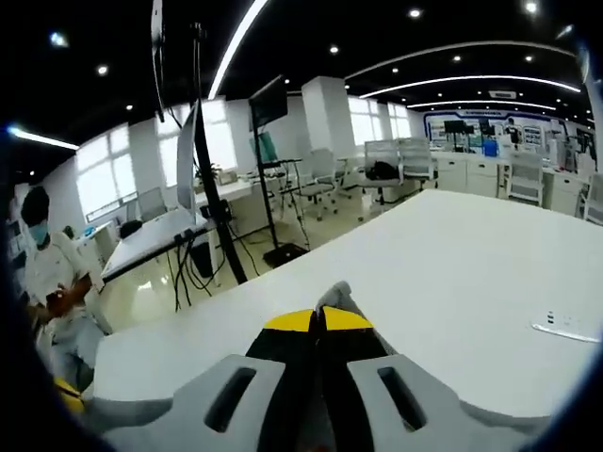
Of pixel (285,320) and pixel (427,123), the one sitting further away is pixel (427,123).
Pixel (327,151) lies at roughly 315 centimetres from the camera.
Comparing pixel (189,132) with pixel (206,97), the object at greater depth is pixel (206,97).
Pixel (210,270) lies at roughly 183 centimetres from the camera.
Seen from the camera, pixel (312,155) lies at a depth of 333 centimetres.
The straight-line distance between pixel (210,270) and pixel (285,320) is 209 centimetres.
